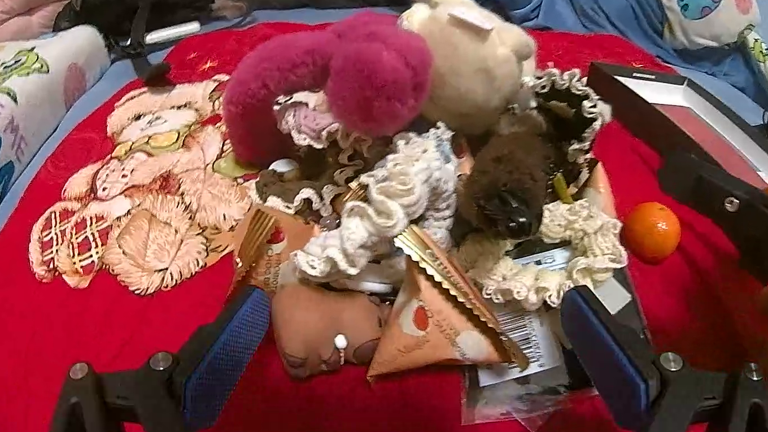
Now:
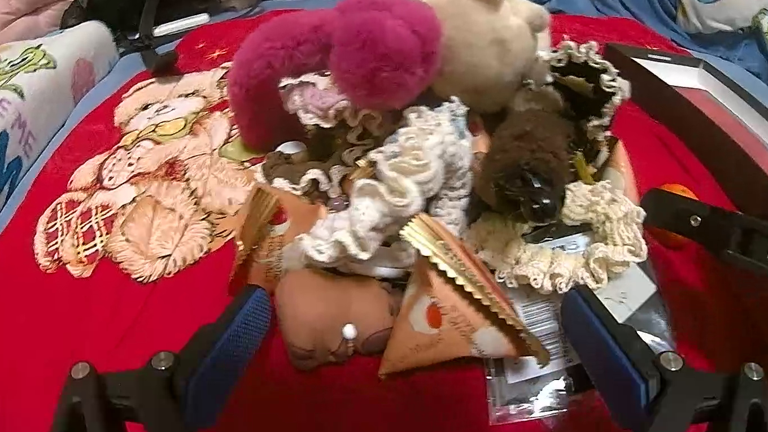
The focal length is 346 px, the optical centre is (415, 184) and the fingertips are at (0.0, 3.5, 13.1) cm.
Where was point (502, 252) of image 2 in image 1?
[490, 271]
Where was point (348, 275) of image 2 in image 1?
[339, 290]
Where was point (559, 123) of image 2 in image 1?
[540, 146]
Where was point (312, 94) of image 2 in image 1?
[305, 115]
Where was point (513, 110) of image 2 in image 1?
[497, 133]
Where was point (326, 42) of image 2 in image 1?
[320, 65]
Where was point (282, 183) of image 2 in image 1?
[275, 202]
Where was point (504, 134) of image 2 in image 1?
[485, 156]
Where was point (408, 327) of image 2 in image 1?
[397, 329]
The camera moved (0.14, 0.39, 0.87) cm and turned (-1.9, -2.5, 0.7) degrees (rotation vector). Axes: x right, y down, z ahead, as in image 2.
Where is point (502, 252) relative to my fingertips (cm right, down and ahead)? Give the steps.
In image 1: (490, 271)
Lens distortion: small
Without the rotation = (490, 271) rotated by (1.9, 2.5, -0.7) degrees = (506, 259)
Parallax in y = 259 - 252 = 7 px, too small to triangulate
Estimated depth ≈ 11.8 cm
Right of the camera ≈ 3.1 cm
Down from the camera ≈ 2.4 cm
Offset = (right, down, depth) - fingertips = (3.1, 2.4, 11.8) - (0.0, 3.5, 13.1) = (3.1, -1.1, -1.3) cm
Would the fingertips close on that exact spot? maybe
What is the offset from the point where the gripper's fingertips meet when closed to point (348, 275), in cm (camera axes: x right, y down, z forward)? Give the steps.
In image 1: (339, 290)
Lens distortion: too large to triangulate
Estimated depth ≈ 11.2 cm
Right of the camera ≈ -2.3 cm
Down from the camera ≈ 3.1 cm
Offset = (right, down, depth) - fingertips = (-2.3, 3.1, 11.2) - (0.0, 3.5, 13.1) = (-2.3, -0.4, -1.9) cm
Would the fingertips close on that exact spot? maybe
